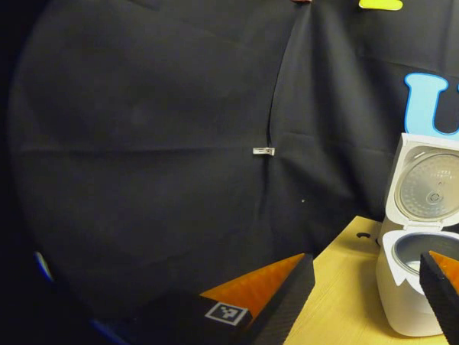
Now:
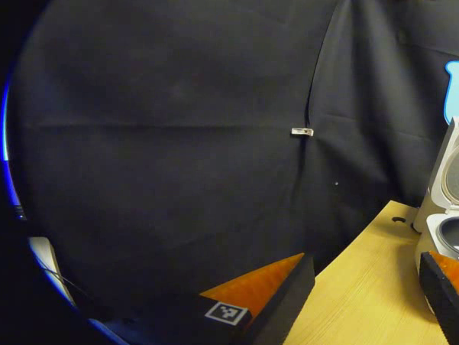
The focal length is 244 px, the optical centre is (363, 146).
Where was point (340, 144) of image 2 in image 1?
[303, 162]
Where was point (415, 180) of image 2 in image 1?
[379, 196]
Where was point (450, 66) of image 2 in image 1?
[409, 78]
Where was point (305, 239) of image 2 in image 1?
[274, 255]
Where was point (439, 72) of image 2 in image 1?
[399, 85]
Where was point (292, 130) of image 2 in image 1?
[254, 150]
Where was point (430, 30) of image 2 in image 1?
[389, 43]
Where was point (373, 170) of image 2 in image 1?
[338, 186]
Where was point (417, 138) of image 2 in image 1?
[379, 153]
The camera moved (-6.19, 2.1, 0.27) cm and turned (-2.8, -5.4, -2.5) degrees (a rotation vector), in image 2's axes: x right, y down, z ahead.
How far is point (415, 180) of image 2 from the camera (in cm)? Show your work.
Same point in image 1: (379, 196)
Lens distortion: too large to triangulate
Depth by eye ~ 96.4 cm
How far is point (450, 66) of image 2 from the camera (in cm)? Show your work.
Same point in image 1: (409, 78)
Lens distortion: too large to triangulate
Depth by eye ~ 85.8 cm
